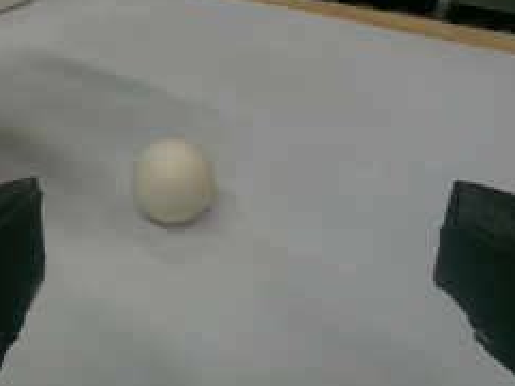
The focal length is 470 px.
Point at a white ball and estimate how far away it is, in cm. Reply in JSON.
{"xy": [172, 170], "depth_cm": 20.4}
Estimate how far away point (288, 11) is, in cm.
44.7
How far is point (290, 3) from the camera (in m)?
0.529
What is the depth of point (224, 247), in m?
0.216
